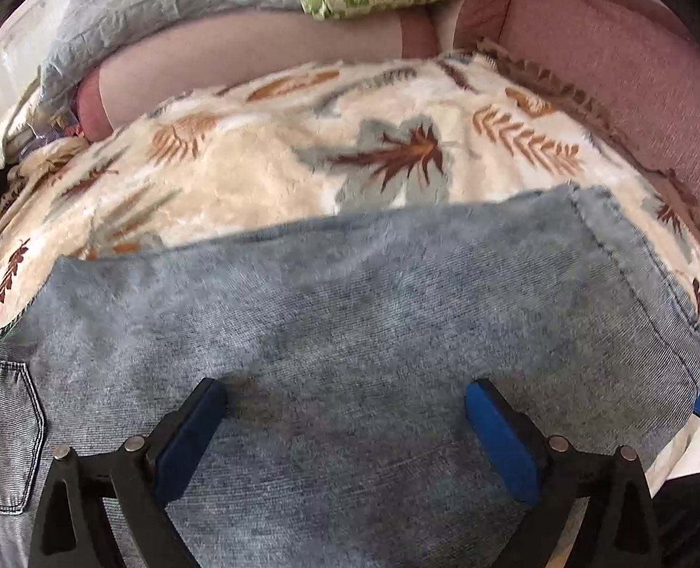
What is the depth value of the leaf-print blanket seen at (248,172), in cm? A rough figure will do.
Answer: 19 cm
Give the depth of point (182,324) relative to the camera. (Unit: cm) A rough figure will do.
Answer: 12 cm
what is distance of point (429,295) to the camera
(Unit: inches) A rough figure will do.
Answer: 5 in
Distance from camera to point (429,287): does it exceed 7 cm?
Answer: yes
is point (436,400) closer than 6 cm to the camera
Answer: no
